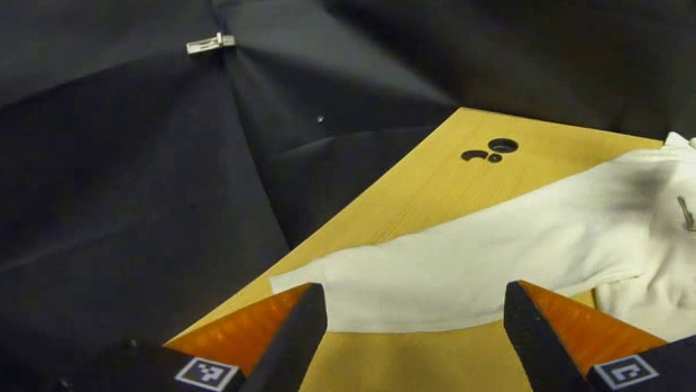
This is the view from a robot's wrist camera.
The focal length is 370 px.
**Question:** camera distance: the cream garment @ (686, 245) less than point (239, 96)?
**Answer:** Yes

**Question:** how far behind point (227, 357), depth-wise, is point (135, 275)? Use mm.
**Answer:** About 513mm

**Question:** Let me check the distance from the cream garment @ (686, 245) to point (463, 79). Use mm.
**Answer:** About 515mm

**Question:** the depth at point (521, 203)? Use mm.
**Answer:** About 444mm

**Question:** Estimate how far from the lens point (113, 169) is. Use mm.
**Answer:** About 551mm

**Question:** How far into the scene is point (463, 79), counting from the camera? Use mm.
**Answer:** About 625mm

**Question:** Calculate the distance from point (603, 33) to point (135, 275). Use mm.
**Answer:** About 966mm

**Question:** At what distance from the camera does point (603, 33) appear? Use mm.
**Answer:** About 394mm

